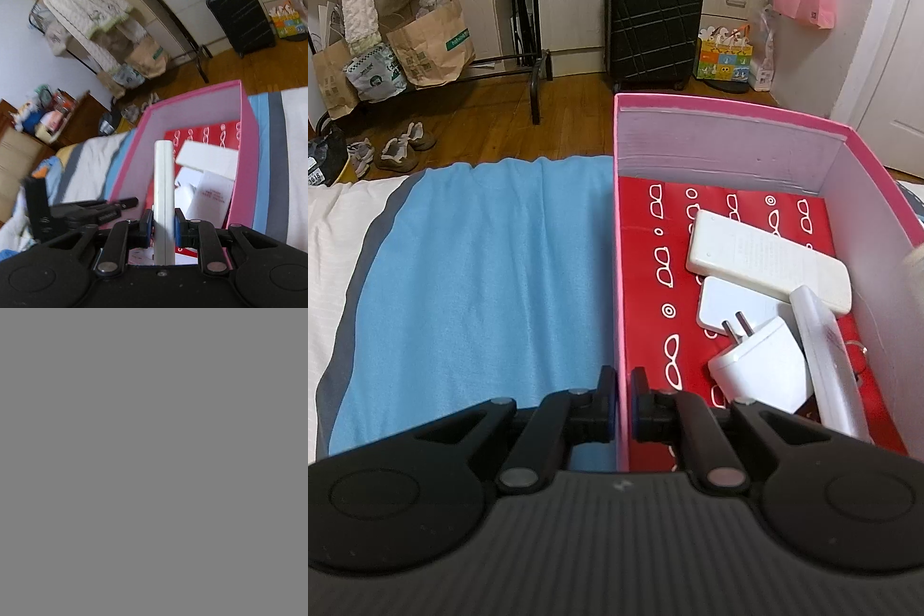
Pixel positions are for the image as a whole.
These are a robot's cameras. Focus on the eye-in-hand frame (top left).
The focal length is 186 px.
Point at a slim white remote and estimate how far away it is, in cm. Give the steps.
Pixel: (164, 189)
Edge pixels: (153, 202), (174, 202)
Apparent size = 174 - 153 = 21 px
True size: about 1.5 cm
Distance from the camera = focal length * true size / apparent size = 186 * 1.5 / 21 = 13.3 cm
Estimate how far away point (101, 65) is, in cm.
112.2
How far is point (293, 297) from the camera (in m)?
0.03
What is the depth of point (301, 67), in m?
0.76
